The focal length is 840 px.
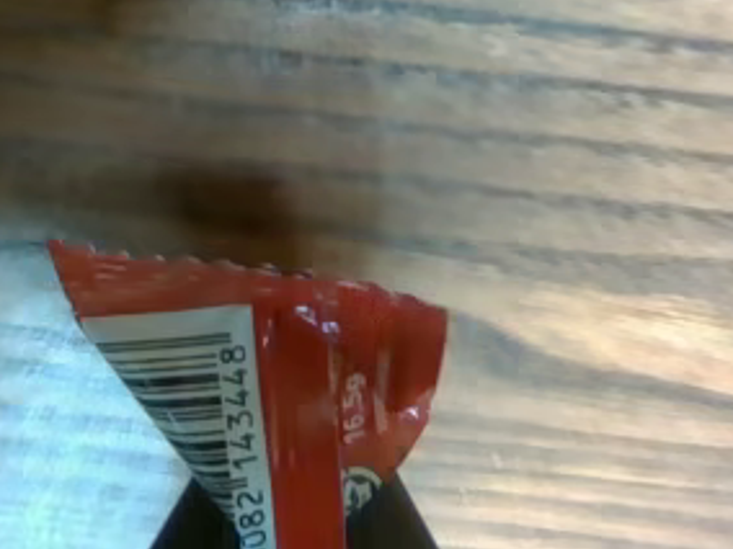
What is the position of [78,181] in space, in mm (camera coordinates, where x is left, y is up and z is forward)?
(28, 9, 80)

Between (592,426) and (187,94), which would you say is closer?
(187,94)

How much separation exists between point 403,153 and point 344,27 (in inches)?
0.60

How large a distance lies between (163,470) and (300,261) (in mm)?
35

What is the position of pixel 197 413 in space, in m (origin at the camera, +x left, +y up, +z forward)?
(0.015, -0.012, 0.075)

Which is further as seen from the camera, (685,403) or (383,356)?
(685,403)

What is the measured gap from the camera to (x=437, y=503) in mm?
120

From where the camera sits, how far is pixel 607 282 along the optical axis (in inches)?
4.05

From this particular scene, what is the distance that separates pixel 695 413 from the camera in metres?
0.121

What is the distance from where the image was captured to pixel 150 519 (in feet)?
0.361

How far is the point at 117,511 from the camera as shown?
0.353 ft

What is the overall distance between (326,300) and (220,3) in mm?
28

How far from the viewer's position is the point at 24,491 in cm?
10.2

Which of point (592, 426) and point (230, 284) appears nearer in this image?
point (230, 284)

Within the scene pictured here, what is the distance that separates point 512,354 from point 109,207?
52mm

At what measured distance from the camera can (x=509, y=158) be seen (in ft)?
0.295

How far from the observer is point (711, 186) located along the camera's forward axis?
0.098 metres

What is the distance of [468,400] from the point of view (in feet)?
0.360

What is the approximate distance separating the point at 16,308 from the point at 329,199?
3.5 centimetres

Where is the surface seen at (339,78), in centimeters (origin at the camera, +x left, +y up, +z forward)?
(0.3, 1.9, 8.0)

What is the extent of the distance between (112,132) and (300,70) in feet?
0.062
